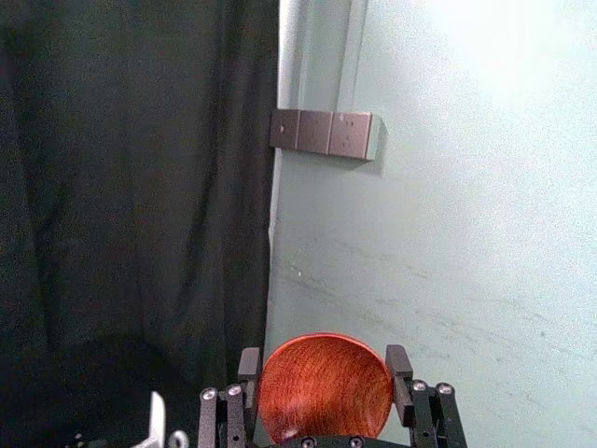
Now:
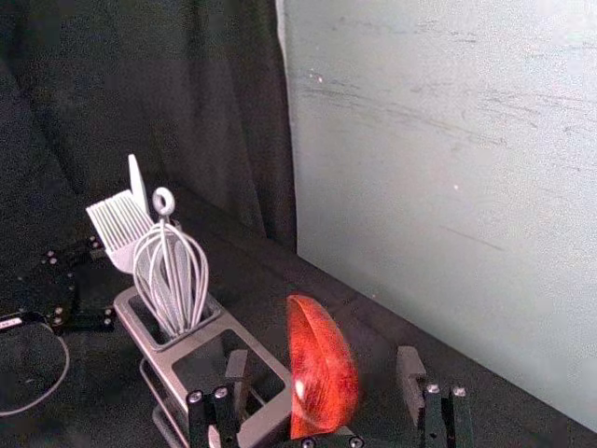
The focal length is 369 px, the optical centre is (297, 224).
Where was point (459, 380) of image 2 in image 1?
out of view
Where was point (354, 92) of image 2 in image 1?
[327, 291]
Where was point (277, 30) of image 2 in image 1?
[268, 227]
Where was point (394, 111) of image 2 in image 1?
[360, 314]
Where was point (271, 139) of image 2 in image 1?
[249, 316]
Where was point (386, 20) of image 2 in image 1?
[358, 244]
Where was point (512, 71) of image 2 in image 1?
[454, 305]
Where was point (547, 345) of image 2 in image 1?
out of view
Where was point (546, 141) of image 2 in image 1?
[483, 365]
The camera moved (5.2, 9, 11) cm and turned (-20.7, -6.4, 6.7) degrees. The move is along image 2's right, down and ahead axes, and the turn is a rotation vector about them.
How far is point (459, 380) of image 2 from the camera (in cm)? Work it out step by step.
Same point in image 1: out of view, so can't triangulate
Estimated depth ≈ 39.2 cm
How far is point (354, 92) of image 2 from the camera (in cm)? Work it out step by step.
Same point in image 1: (327, 291)
Lens distortion: small
With the camera's turn undone = (327, 291) rotated by (20.7, 6.4, -6.7) degrees = (369, 150)
Parallax in y = 150 − 92 = 58 px
Pixels from centre = 150 − 224 = -74 px
Depth = (focal length × move down − pixels from centre × move ahead) / parallax = (369 × 9 − (-74) × 11) / 58 = (3321 − (-814)) / 58 = 4135 / 58 = 71.3 cm
